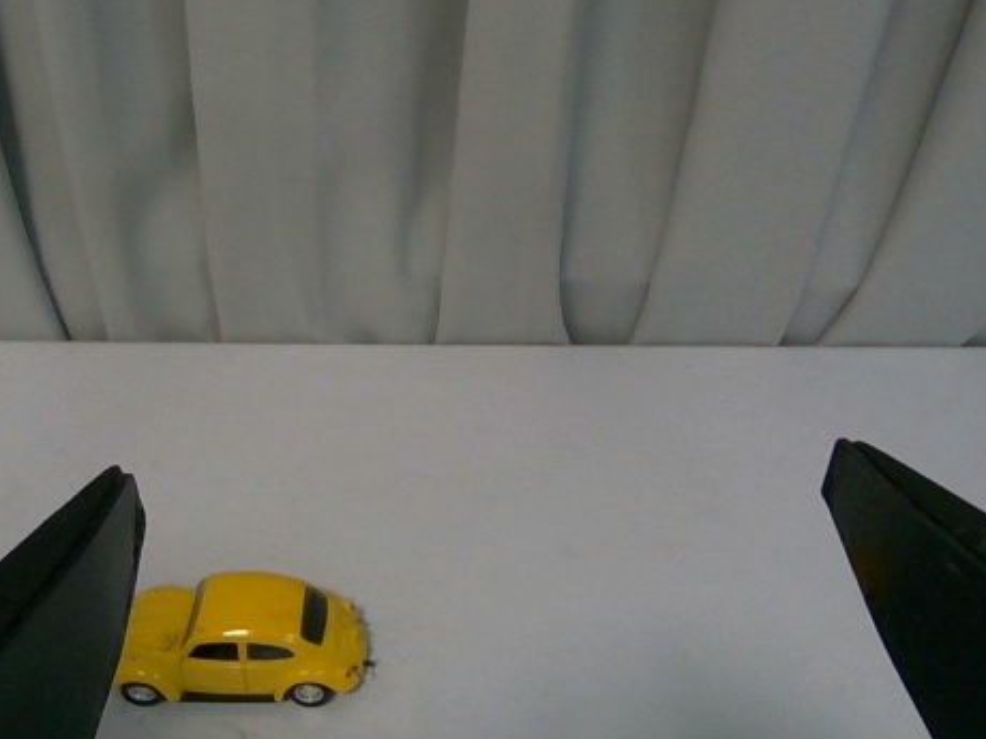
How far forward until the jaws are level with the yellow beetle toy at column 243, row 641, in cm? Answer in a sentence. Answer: The forward offset of the yellow beetle toy at column 243, row 641 from the gripper's fingertips along the tool axis is 14.3 cm.
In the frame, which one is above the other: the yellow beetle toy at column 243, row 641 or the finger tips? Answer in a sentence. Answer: The finger tips appear above the yellow beetle toy at column 243, row 641 in the frame.
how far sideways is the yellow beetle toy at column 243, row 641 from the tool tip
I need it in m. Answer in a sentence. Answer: Seen from the wrist camera, the yellow beetle toy at column 243, row 641 is offset from the fingertips by 0.061 m to the left.
